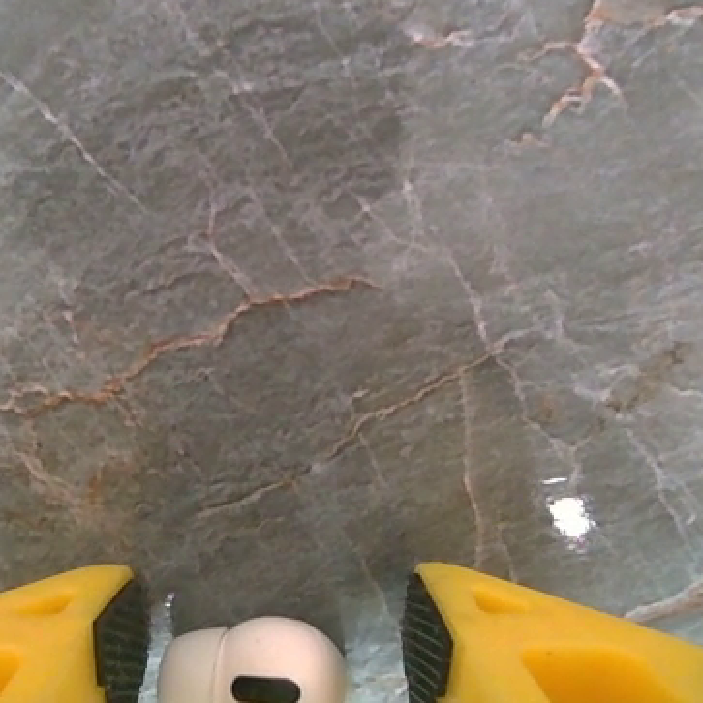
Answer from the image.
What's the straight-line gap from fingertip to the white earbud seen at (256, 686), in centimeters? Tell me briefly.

The white earbud seen at (256, 686) lies roughly 1.1 cm from the fingertips.

